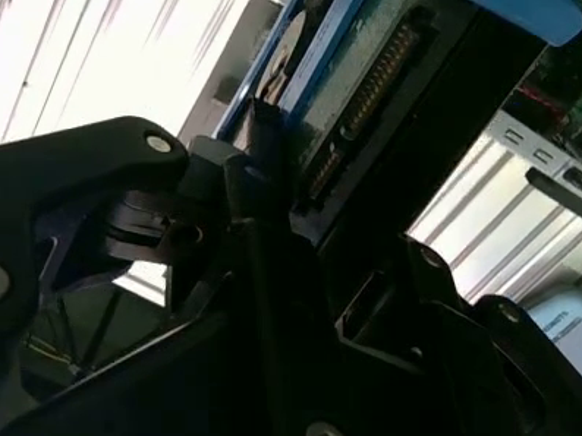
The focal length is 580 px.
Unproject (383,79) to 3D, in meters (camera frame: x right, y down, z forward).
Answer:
(0.018, -0.027, 0.115)

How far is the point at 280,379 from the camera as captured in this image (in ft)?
0.232

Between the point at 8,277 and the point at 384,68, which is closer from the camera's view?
the point at 8,277

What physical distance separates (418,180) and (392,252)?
17mm

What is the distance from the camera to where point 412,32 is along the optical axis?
110 mm

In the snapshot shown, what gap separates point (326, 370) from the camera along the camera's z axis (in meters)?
0.075

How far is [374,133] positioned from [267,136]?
33 millimetres

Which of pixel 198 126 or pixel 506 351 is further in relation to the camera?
pixel 198 126

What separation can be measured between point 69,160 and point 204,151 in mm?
35

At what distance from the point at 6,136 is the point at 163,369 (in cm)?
54.3

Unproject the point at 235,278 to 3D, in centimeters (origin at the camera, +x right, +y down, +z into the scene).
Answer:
(-0.9, 0.9, 9.1)

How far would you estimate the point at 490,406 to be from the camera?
8.4 centimetres

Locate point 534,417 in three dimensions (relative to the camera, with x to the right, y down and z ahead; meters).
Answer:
(0.042, 0.035, 0.103)

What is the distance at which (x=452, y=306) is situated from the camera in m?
0.113

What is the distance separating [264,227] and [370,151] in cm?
3.3

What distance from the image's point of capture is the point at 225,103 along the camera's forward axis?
19.64 inches

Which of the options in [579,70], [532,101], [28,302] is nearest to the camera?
[28,302]

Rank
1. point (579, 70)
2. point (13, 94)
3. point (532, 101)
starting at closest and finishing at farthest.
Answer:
point (532, 101)
point (579, 70)
point (13, 94)

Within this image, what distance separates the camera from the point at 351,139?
0.392ft

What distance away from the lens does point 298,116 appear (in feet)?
0.483

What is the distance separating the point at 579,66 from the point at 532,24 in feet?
1.193

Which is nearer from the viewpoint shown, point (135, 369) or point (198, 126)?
point (135, 369)

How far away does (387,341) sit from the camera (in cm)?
11.1
